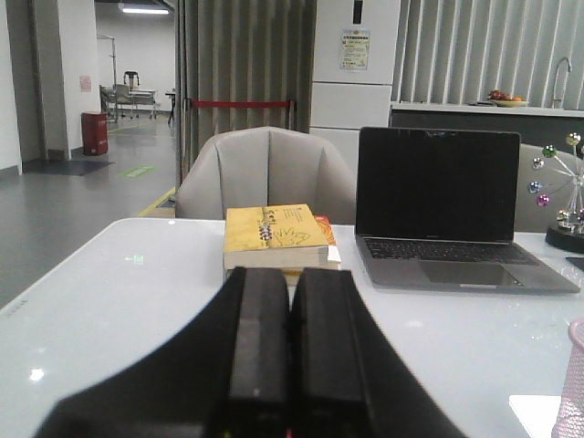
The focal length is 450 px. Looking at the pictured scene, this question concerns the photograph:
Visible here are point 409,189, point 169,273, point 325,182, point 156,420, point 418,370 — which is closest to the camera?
point 156,420

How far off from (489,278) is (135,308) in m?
0.506

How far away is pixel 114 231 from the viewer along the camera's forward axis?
33.25 inches

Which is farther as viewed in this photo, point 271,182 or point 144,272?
point 271,182

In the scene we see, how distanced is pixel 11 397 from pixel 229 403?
0.434 meters

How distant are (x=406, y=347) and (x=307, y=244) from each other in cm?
18.7

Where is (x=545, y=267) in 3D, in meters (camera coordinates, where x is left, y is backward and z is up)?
(-0.406, -0.727, -0.111)

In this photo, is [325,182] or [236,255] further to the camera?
[325,182]

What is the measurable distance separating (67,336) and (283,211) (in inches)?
14.95

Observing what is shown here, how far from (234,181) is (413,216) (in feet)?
1.712

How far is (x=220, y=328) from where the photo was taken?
9.0 cm

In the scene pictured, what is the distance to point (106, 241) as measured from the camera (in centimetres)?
79.5

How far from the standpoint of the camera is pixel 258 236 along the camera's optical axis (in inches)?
25.72

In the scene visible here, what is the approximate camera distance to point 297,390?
0.075m

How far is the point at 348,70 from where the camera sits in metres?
3.286

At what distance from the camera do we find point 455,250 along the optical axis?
31.08 inches

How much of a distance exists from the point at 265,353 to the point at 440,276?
637 millimetres

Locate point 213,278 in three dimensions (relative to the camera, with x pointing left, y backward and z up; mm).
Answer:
(117, -659, -118)

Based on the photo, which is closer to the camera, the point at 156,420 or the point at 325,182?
the point at 156,420

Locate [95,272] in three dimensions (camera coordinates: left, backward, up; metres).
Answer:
(0.293, -0.668, -0.109)

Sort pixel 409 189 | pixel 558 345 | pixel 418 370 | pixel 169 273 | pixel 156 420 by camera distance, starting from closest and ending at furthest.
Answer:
pixel 156 420
pixel 418 370
pixel 558 345
pixel 169 273
pixel 409 189

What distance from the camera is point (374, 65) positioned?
10.702ft

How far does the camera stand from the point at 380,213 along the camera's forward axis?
2.770 feet
